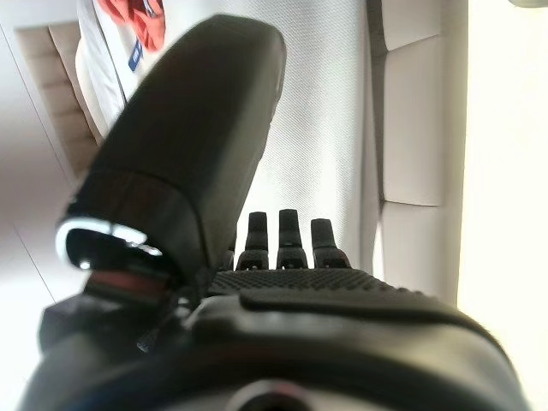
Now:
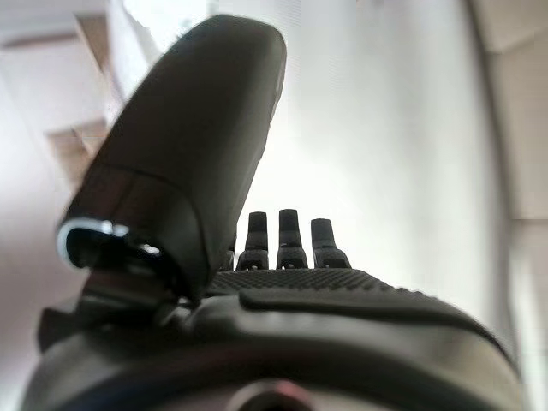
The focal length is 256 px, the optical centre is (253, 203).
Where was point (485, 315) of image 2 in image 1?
hidden
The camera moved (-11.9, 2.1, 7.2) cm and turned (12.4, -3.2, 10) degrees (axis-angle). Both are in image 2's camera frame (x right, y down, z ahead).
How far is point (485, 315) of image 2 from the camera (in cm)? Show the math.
In image 1: hidden, so can't triangulate
Depth: about 33.6 cm
